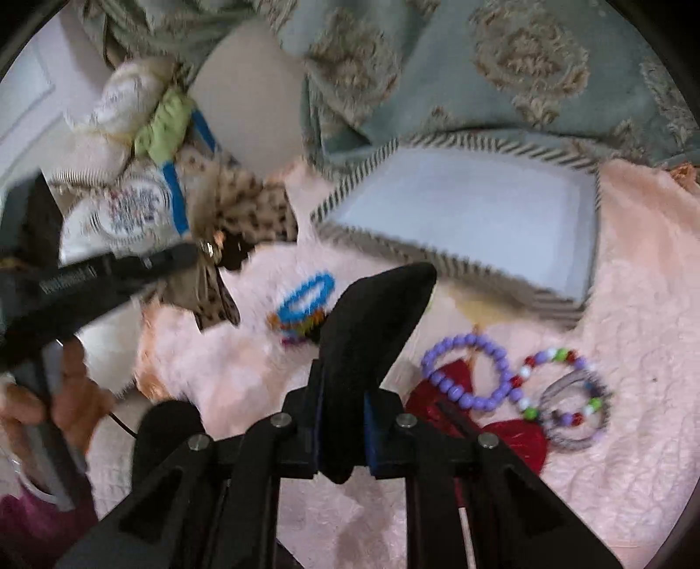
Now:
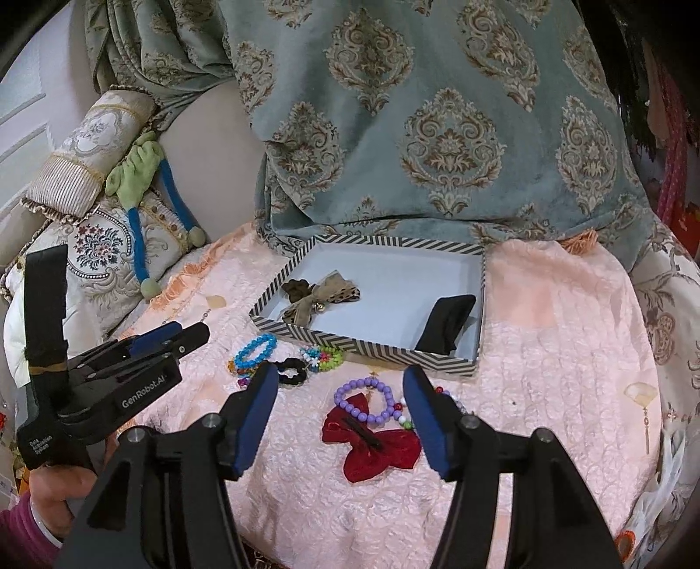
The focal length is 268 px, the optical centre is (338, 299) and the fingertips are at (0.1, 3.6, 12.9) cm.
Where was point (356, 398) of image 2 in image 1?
[453, 367]
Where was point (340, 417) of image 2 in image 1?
[432, 401]
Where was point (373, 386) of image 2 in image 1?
[479, 346]
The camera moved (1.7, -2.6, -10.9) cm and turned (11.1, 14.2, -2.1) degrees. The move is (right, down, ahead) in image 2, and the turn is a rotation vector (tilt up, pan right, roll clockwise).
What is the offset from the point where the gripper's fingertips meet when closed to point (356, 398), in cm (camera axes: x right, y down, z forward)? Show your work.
In image 1: (453, 367)
Lens distortion: too large to triangulate
Depth by eye: about 28.5 cm
Right of the camera: about 2.0 cm
Down from the camera: about 11.1 cm
Offset = (right, down, depth) - fingertips = (2.0, 11.1, 28.5) - (0.1, 3.6, 12.9) = (1.9, 7.5, 15.6) cm
Between the fingers? no
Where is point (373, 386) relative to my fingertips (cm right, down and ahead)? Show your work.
In image 1: (479, 346)
Lens distortion: too large to triangulate
Depth by eye: about 29.8 cm
Right of the camera: about 4.1 cm
Down from the camera: about 10.1 cm
Offset = (right, down, depth) - fingertips = (4.1, 10.1, 29.8) - (0.1, 3.6, 12.9) = (4.0, 6.5, 16.9) cm
Between the fingers? no
